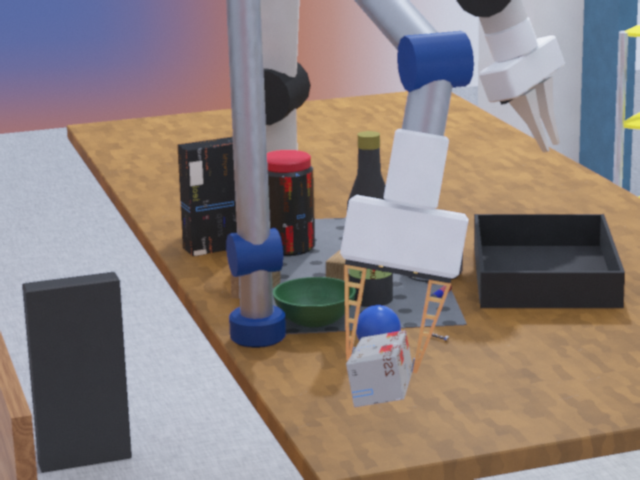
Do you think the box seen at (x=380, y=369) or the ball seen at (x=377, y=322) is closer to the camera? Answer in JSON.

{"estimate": "box"}

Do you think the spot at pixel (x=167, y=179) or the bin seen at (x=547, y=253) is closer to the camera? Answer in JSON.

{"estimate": "bin seen at (x=547, y=253)"}

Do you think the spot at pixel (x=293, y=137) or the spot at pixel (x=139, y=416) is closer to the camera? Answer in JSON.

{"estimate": "spot at pixel (x=293, y=137)"}

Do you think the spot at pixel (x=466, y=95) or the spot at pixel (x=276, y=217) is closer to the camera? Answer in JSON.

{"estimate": "spot at pixel (x=276, y=217)"}

